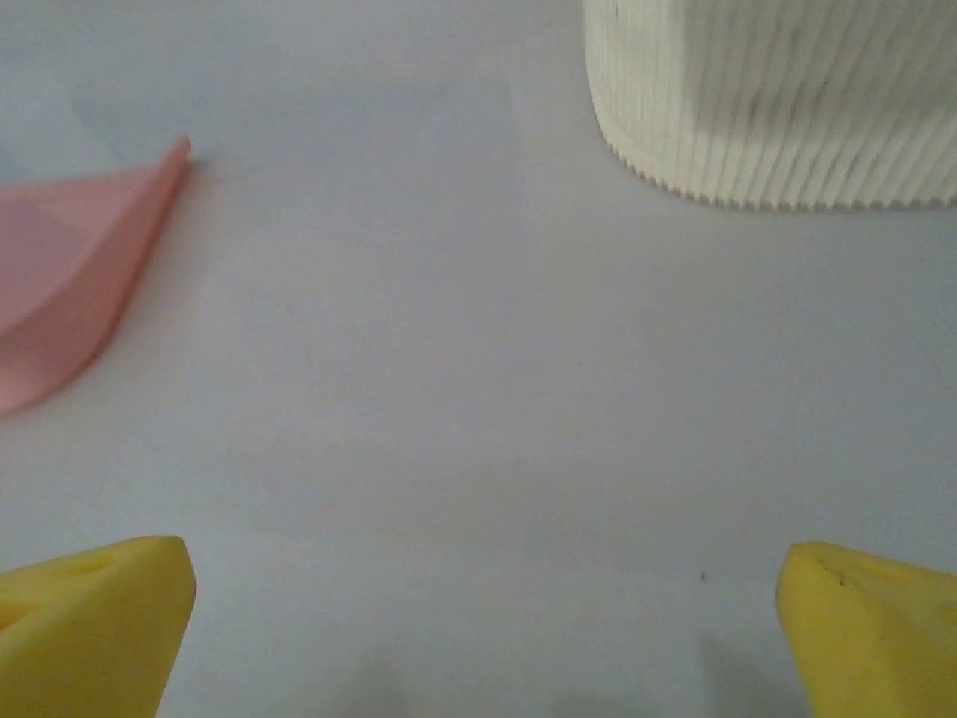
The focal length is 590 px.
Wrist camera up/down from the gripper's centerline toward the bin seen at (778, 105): up
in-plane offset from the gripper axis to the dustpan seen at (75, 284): left 12.6 cm, up 1.2 cm
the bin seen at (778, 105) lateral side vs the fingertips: right
